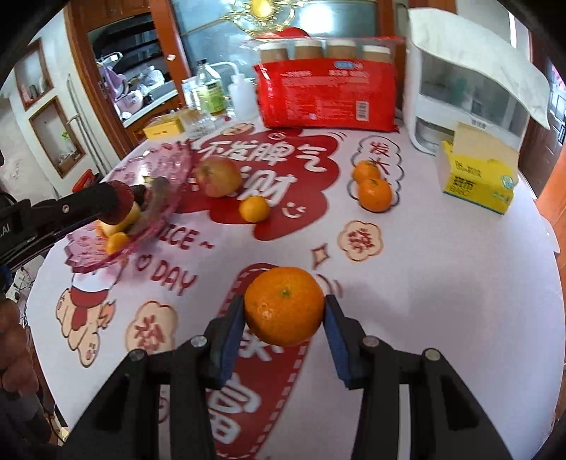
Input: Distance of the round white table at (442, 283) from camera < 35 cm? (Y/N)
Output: Y
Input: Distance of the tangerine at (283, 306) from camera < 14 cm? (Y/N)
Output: Y
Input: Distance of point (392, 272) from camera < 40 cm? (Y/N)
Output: Y
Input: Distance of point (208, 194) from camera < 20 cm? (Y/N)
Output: N
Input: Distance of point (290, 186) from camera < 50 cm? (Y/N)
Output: Y
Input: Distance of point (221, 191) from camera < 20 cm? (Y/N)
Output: N
